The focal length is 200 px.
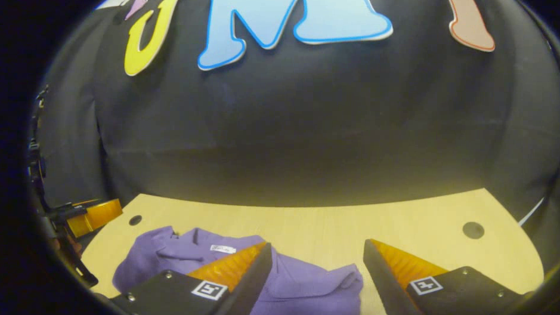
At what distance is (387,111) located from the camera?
0.26m

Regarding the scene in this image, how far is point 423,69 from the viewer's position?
0.688 ft

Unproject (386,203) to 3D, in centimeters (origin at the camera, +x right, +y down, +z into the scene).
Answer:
(21.6, 11.0, 33.9)

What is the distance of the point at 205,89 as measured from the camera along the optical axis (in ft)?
1.14

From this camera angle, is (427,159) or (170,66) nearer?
(427,159)

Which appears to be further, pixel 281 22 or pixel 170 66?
pixel 170 66

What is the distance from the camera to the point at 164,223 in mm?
432

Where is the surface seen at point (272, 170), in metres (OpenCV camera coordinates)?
(-0.015, 0.030, 0.379)

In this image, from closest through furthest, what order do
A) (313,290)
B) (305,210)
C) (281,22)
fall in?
(313,290), (281,22), (305,210)

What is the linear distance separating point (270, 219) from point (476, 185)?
0.49 metres

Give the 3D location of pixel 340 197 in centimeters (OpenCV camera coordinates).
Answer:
(12.1, 9.3, 36.3)

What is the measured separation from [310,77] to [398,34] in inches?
6.69

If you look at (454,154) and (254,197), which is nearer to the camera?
(454,154)

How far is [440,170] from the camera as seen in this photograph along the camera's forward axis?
10.90 inches

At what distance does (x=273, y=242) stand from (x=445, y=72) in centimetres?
46.3

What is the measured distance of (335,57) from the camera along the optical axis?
0.810ft

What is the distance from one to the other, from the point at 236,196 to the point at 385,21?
1.629 feet

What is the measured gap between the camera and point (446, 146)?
0.25 m

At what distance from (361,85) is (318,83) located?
6.8 centimetres

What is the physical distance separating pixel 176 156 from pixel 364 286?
507mm

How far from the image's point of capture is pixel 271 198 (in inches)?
16.34

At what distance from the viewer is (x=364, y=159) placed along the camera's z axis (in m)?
0.31

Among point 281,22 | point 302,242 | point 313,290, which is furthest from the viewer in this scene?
point 302,242
